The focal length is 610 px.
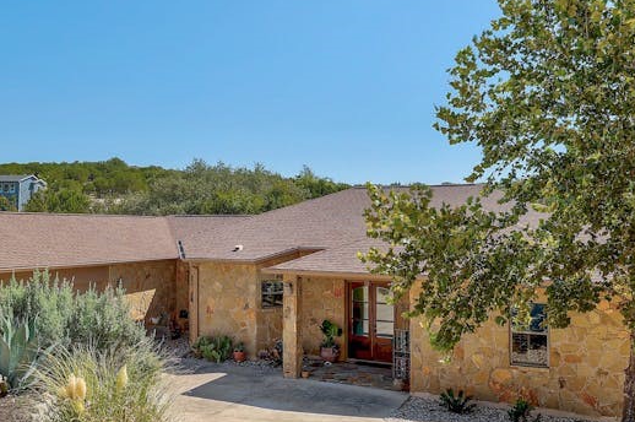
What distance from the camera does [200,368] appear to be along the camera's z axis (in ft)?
47.7

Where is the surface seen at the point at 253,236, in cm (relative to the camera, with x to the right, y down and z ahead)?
(-192, 78, 1763)

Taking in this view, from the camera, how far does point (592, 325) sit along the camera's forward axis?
10.9 metres

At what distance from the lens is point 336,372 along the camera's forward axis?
14.0 metres

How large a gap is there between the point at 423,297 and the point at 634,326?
313 centimetres

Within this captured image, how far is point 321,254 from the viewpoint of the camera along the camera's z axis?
13935 mm

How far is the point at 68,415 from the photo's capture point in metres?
5.88

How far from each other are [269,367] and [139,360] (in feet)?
22.4

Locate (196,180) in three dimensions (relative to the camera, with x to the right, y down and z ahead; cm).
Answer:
(-1093, -255, 5401)

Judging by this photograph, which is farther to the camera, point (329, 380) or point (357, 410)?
point (329, 380)

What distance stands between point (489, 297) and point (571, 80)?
290 cm

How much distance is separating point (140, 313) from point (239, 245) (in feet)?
13.7

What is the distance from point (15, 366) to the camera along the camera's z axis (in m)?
7.93

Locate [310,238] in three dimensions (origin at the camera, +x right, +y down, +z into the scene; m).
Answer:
(-0.23, 0.79, 16.42)

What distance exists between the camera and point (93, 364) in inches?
256

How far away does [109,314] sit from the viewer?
9442mm

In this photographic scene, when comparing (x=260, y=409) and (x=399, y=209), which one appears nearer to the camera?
(x=399, y=209)

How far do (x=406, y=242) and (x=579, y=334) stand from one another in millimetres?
4456

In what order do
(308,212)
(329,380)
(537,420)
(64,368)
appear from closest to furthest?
(64,368), (537,420), (329,380), (308,212)

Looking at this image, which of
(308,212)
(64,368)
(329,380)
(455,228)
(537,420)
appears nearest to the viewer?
(64,368)

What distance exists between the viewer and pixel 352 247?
14.3 m

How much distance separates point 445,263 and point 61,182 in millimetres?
62384

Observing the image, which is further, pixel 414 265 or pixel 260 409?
pixel 260 409
